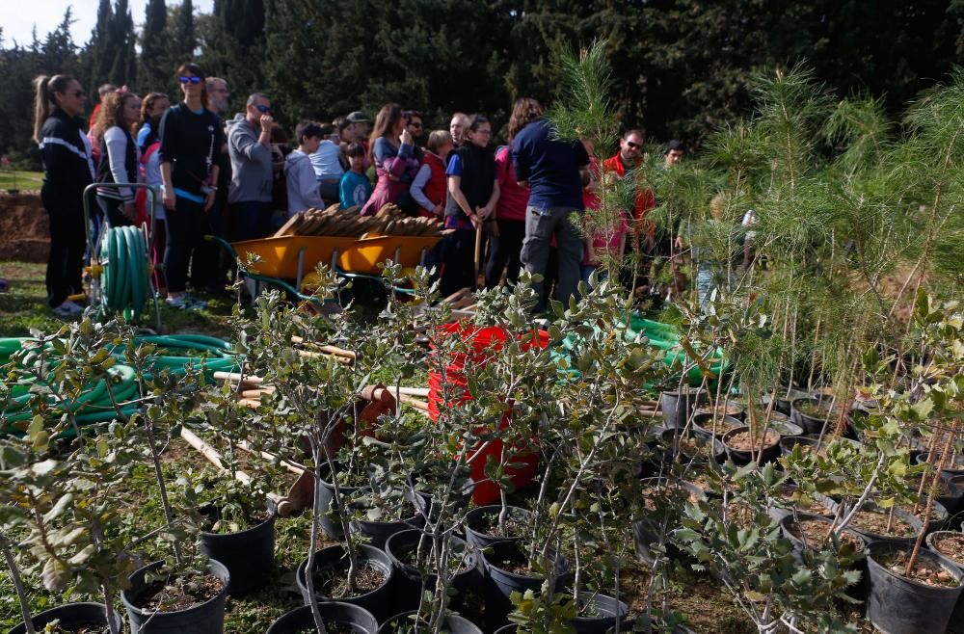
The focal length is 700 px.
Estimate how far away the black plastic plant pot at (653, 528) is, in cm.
181.8
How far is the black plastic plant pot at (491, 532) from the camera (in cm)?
252.7
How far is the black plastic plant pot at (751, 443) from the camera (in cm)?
349.7
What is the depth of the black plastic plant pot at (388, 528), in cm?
257.4
